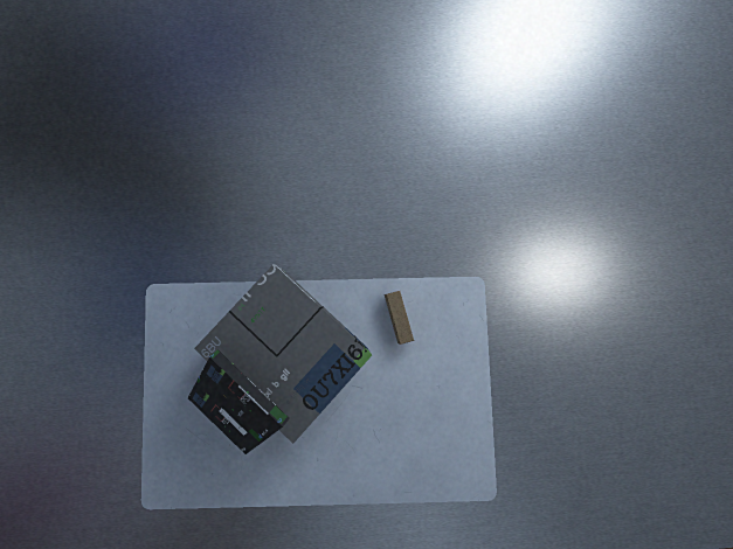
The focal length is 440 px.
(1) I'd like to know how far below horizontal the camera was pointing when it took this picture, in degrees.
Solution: 85
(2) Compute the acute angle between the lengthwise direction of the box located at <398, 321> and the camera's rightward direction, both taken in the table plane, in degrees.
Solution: 75
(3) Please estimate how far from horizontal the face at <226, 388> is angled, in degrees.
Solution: 53
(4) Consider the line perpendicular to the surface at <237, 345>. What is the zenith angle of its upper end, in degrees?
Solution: 0
